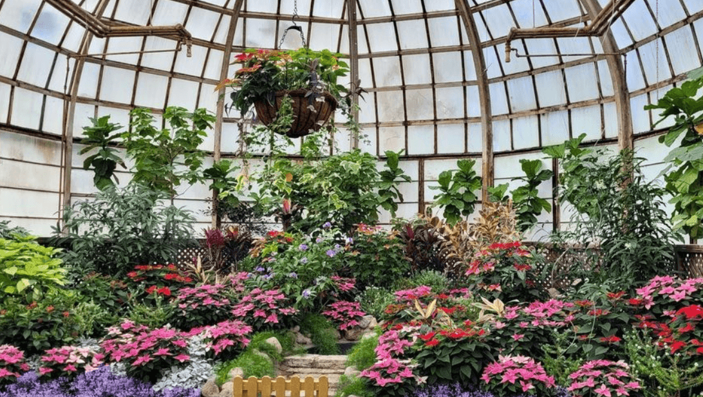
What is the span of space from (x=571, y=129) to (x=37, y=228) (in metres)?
8.47

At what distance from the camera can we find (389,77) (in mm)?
11311

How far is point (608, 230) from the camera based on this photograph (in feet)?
18.7

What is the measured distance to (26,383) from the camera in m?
4.84

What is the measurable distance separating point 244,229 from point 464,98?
445 cm

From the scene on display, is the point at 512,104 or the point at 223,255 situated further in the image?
the point at 512,104

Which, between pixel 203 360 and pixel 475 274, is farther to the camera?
pixel 475 274

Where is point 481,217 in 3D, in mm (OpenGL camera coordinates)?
(1513, -224, -7183)

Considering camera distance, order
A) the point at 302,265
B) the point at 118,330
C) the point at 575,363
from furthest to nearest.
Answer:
the point at 302,265
the point at 118,330
the point at 575,363

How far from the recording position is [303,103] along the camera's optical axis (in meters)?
5.87

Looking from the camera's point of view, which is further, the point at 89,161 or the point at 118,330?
the point at 89,161

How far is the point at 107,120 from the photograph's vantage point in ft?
31.2

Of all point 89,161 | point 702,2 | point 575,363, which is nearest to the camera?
point 575,363

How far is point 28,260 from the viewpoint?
5.78 meters

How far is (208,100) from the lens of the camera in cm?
1123

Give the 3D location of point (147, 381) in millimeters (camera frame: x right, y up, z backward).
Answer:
(-1605, -1443, -4953)

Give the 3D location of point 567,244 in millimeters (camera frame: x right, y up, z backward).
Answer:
(2347, -496, -6684)

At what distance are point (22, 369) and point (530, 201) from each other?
7.41m

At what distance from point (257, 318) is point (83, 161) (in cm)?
587

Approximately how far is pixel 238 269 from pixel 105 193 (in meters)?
1.89

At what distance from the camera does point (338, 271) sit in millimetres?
7715

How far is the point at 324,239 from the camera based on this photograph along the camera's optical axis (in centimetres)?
697

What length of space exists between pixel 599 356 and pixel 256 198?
5.55 m
